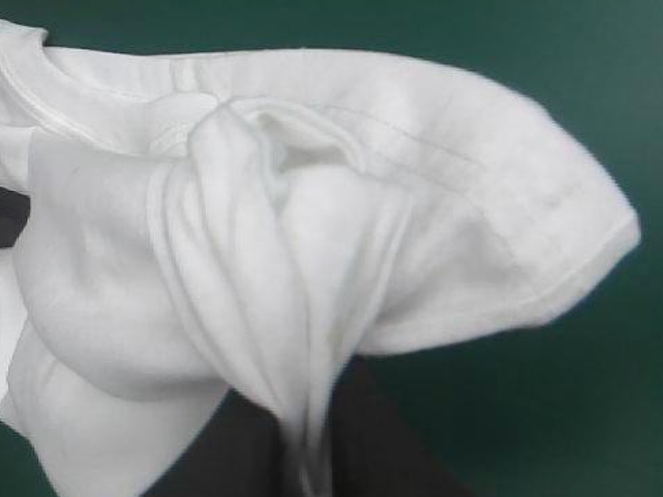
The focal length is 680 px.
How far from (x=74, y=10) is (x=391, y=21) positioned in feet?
0.481

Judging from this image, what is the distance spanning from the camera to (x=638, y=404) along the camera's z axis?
0.618 ft

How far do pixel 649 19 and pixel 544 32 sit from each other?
0.027 m

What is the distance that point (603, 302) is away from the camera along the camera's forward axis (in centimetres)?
19.1

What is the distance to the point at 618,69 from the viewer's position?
191 millimetres

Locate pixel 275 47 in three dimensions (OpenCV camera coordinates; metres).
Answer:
(-0.020, -0.072, 0.239)

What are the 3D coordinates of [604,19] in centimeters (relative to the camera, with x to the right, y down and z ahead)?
(7.6, -6.4, 19.3)

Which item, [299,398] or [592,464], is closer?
[299,398]

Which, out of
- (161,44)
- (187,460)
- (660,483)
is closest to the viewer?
(187,460)

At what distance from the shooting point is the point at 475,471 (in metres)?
0.207

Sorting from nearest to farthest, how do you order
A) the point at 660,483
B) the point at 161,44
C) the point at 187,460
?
1. the point at 187,460
2. the point at 660,483
3. the point at 161,44

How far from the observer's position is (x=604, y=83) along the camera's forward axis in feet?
0.631

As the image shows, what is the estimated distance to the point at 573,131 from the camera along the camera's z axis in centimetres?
19.5

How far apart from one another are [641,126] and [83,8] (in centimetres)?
22.2

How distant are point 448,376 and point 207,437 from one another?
0.434ft

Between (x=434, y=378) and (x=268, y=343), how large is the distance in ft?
0.385

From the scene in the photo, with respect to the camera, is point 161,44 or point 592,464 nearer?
point 592,464

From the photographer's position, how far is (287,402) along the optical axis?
10.2 centimetres

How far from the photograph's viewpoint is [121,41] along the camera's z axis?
10.68 inches

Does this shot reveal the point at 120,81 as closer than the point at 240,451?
No

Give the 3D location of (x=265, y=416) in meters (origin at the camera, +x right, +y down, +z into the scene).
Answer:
(-0.009, 0.023, 0.094)

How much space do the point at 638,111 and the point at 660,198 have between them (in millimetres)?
24

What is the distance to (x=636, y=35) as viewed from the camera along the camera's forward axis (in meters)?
0.189
